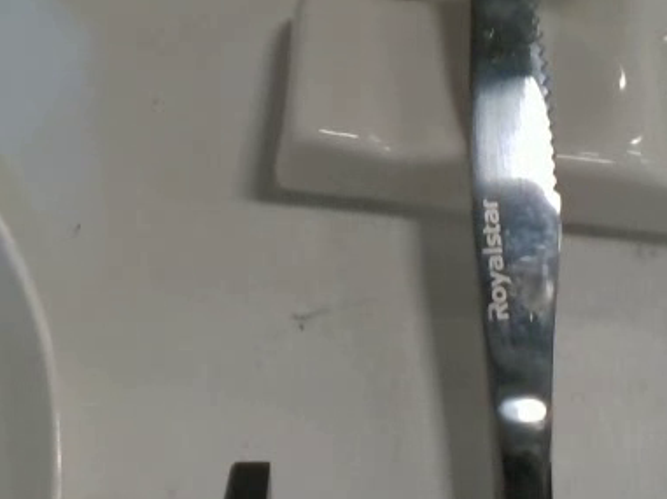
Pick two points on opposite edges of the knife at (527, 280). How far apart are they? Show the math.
Actual span ≈ 1.5 cm
Edge pixels: (480, 282), (555, 279)
Span in the image = √((555 − 480)² + (282 − 279)²) = 75 px
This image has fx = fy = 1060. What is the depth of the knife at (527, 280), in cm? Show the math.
Distance from the camera = focal length × actual span ÷ span in the image = 1060 × 1.5 ÷ 75 = 21.2 cm
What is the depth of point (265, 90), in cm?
23.6
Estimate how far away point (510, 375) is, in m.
0.208
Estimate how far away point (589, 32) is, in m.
0.225
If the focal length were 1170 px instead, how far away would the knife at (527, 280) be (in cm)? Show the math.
Distance from the camera = focal length × actual span ÷ span in the image = 1170 × 1.5 ÷ 75 = 23.4 cm
